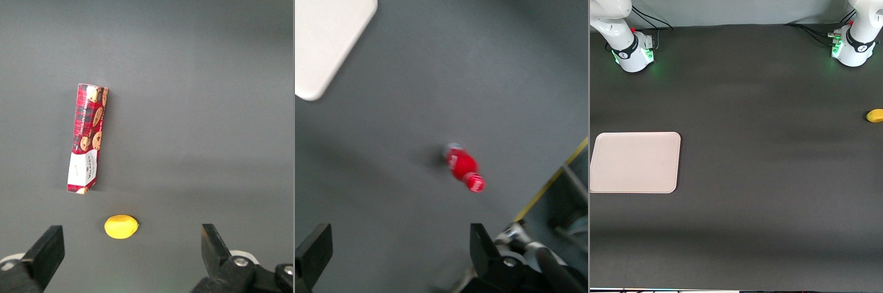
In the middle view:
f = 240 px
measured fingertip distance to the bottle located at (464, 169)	10.7 inches
